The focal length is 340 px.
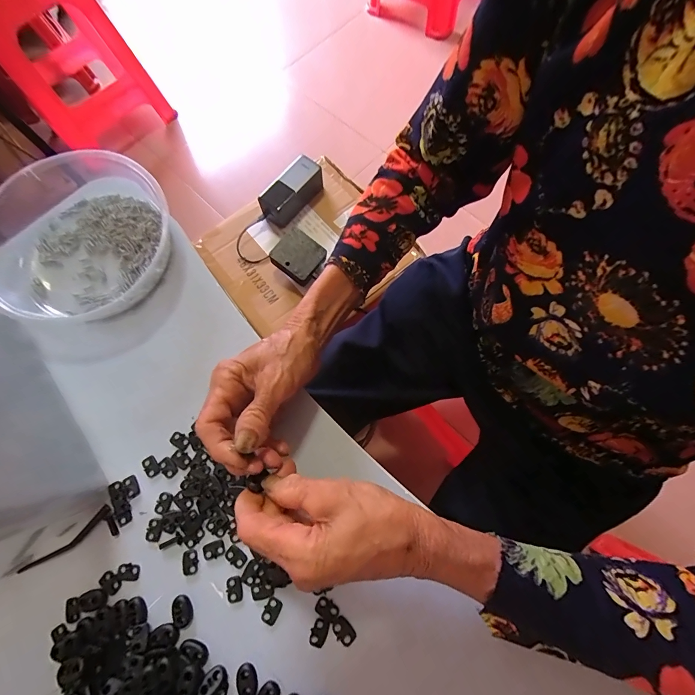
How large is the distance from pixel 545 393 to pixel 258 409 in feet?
0.976

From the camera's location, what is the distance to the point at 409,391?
1.544 feet

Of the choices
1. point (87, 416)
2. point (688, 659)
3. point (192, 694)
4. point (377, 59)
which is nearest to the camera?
point (688, 659)

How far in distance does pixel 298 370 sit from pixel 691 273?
9.61 inches

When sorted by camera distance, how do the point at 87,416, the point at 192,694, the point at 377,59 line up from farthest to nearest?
the point at 377,59, the point at 87,416, the point at 192,694

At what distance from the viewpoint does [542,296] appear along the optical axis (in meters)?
0.295

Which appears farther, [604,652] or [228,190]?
[228,190]

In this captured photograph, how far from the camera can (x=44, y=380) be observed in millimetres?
333

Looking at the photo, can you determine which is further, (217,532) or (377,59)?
(377,59)

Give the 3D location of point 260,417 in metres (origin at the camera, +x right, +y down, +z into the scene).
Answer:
(-0.062, 0.050, 0.240)

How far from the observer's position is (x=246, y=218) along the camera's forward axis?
663mm

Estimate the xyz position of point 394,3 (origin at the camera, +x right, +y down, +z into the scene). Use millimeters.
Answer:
(200, -1482, 1457)

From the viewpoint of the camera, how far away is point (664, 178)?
0.568ft

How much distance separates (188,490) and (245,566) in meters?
0.082

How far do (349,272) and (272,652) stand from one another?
1.051 feet

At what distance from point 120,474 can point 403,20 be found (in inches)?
80.45

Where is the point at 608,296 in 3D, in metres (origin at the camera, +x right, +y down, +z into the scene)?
(0.176, -0.035, 0.229)

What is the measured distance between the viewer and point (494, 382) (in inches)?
17.04

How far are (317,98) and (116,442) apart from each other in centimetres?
169.4

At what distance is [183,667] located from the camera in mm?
255

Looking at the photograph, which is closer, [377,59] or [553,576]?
[553,576]

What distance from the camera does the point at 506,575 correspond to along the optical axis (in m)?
0.206

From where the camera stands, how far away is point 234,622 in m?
0.272
